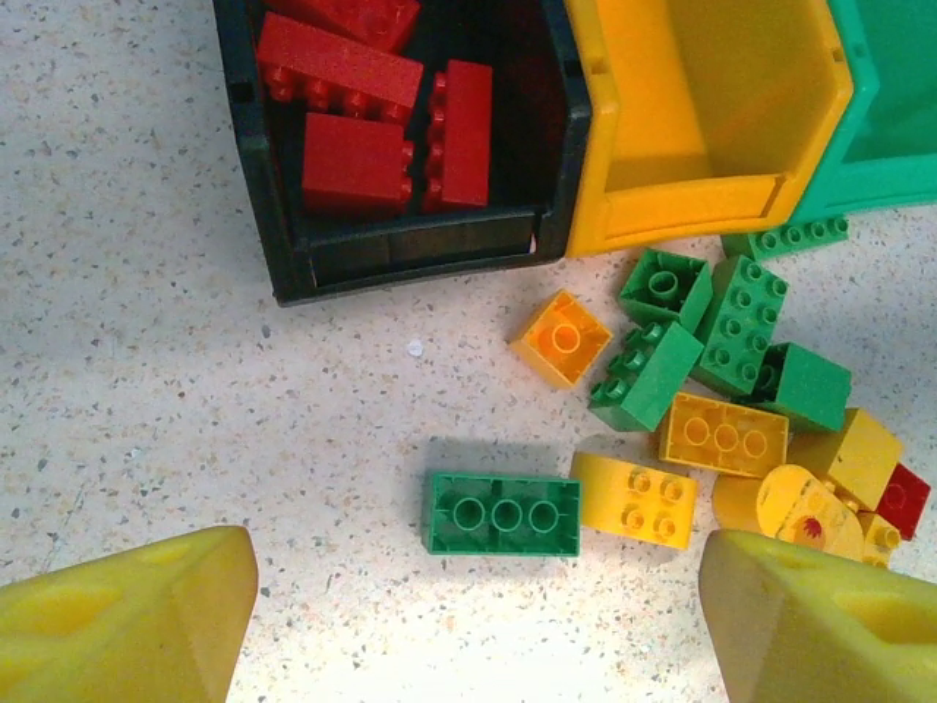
Tell me how wide the long green brick located at (502, 514) is. Reply in plain English. Answer: Roughly 0.032 m.
From where this photo was taken, how far away is the long green brick located at (502, 514)? Reply in plain English. Answer: It's 0.238 m away.
I'd like the distance from the camera to the black bin located at (425, 264). Reply in plain English. Answer: Close to 0.228 m.
depth from camera for the yellow bin located at (703, 191)
Reply in plain English. Answer: That's 0.250 m.
So how far away from us is the green bin located at (879, 161) in this picture? Reply in plain English. Answer: I'd estimate 0.276 m.
